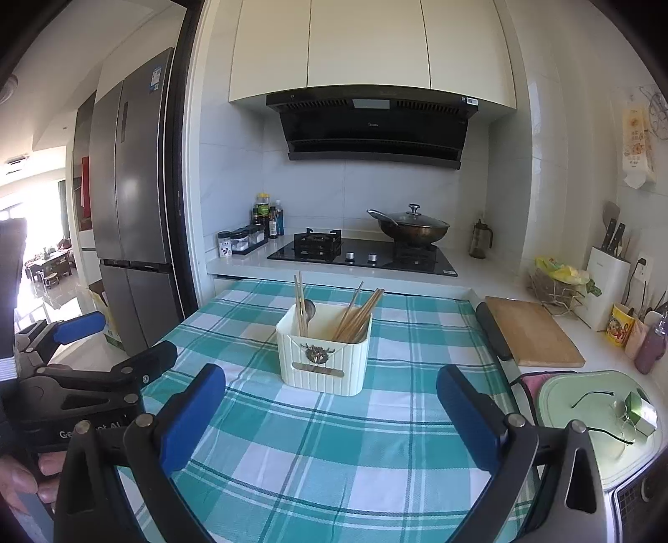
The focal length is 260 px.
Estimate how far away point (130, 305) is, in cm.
117.0
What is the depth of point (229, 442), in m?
0.338
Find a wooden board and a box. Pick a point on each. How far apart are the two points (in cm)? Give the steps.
Wooden board: at (537, 342), depth ≈ 43.9 cm
Box: at (316, 362), depth ≈ 42.8 cm
Difference across the image ≈ 49.9 cm
Depth difference = 43.9 − 42.8 = 1.1 cm
Total distance = √(difference across the image² + depth difference²) = √(49.9² + 1.1²) = 49.9 cm
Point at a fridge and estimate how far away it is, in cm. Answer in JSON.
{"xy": [128, 214], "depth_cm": 92.7}
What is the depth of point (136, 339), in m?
1.285
